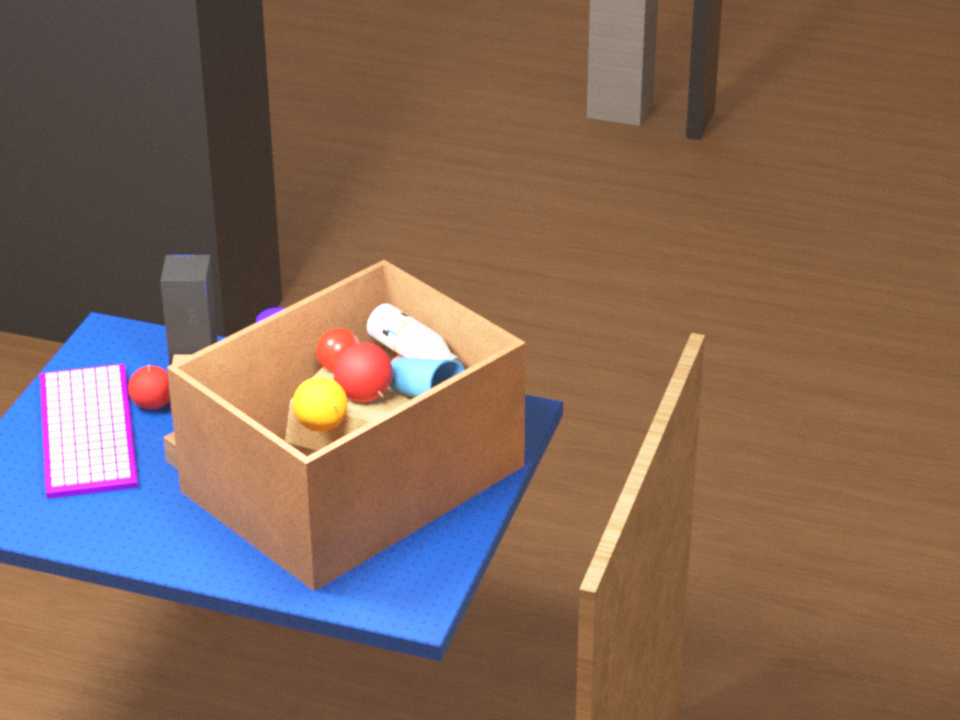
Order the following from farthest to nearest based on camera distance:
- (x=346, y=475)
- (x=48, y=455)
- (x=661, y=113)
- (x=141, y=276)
1. (x=661, y=113)
2. (x=141, y=276)
3. (x=48, y=455)
4. (x=346, y=475)

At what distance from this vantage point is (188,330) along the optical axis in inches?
127.96

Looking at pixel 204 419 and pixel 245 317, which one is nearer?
pixel 204 419

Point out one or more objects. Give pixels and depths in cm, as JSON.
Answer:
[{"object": "bottle", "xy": [407, 335], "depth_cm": 312.1}]

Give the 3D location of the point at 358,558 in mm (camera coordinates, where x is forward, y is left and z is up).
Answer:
(2970, 167, -273)

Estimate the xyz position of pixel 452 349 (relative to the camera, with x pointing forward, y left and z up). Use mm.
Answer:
(3153, 40, 15)

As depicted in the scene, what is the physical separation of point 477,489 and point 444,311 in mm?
263

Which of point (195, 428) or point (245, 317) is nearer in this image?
point (195, 428)

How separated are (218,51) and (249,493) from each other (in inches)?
53.90

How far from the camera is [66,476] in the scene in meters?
3.114

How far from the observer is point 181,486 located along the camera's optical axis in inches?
122.04

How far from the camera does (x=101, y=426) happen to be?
3.210 metres

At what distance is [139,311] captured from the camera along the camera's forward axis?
439.7 centimetres

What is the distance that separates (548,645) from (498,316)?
103.0 cm

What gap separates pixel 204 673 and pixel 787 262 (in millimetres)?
1742

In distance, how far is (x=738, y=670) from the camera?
145.79 inches

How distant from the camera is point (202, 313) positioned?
323.3 cm

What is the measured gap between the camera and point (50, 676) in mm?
3696
